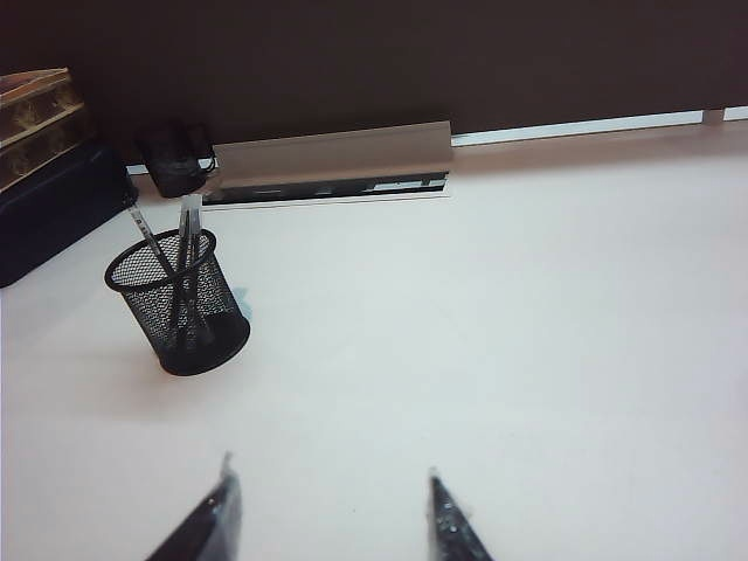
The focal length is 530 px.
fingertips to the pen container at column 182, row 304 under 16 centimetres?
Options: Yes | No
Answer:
No
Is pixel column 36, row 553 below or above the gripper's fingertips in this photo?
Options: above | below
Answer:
below
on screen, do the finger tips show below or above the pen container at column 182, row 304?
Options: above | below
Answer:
below
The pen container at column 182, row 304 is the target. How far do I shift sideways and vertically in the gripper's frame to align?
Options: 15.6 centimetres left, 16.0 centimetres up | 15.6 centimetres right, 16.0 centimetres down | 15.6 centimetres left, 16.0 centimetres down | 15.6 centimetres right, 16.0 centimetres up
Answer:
15.6 centimetres left, 16.0 centimetres down
